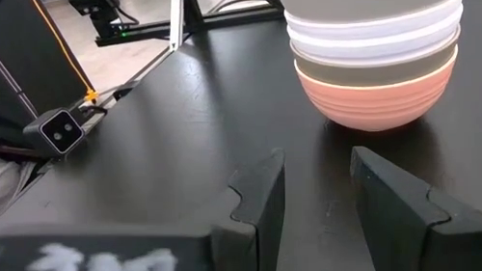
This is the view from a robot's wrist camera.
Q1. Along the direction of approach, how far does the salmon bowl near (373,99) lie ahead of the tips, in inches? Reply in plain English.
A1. About 5.8 in along the axis.

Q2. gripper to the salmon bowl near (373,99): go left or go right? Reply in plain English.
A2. Pretty sure it's right.

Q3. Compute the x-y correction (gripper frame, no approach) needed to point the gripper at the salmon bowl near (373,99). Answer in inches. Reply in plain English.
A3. Shift 2.4 in to the right and 1.1 in down.

